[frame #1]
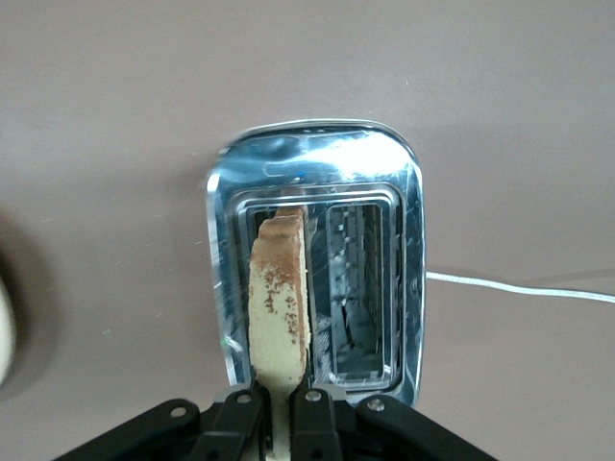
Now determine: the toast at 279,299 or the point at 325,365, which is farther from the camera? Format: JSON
{"result": "point at 325,365"}
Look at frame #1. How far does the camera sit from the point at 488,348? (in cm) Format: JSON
{"result_cm": 47.9}
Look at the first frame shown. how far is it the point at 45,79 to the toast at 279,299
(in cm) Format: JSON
{"result_cm": 43.6}
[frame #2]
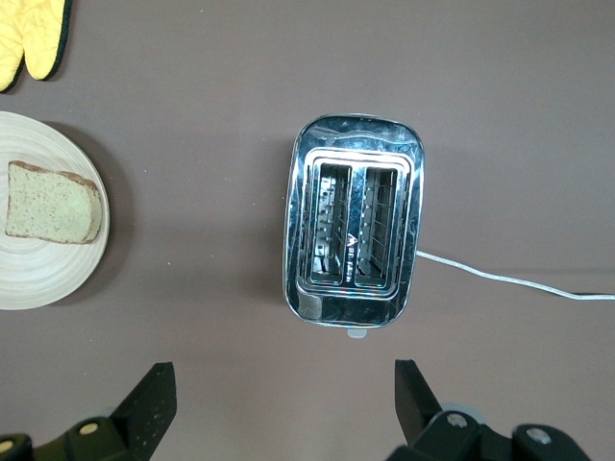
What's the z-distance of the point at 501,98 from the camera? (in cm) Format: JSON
{"result_cm": 58.2}
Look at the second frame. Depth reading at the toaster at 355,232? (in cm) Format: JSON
{"result_cm": 42.8}
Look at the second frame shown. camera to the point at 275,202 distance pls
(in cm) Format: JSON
{"result_cm": 60.4}
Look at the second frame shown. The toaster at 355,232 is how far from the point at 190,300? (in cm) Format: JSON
{"result_cm": 34.1}
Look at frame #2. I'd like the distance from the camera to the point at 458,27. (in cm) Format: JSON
{"result_cm": 56.8}
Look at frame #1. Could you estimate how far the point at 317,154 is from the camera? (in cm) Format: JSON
{"result_cm": 24.1}
